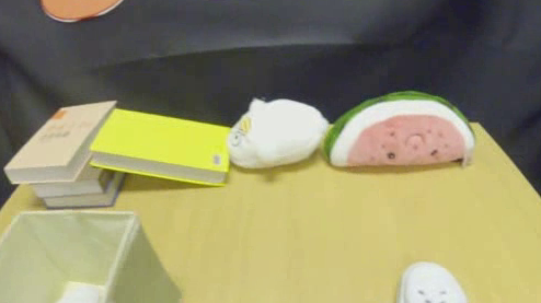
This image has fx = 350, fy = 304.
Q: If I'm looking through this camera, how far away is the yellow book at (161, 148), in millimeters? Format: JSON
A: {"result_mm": 603}
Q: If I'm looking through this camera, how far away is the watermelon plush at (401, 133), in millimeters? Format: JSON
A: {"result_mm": 628}
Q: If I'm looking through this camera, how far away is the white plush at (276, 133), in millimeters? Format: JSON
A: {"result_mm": 631}
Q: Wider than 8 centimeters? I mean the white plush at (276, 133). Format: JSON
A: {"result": true}
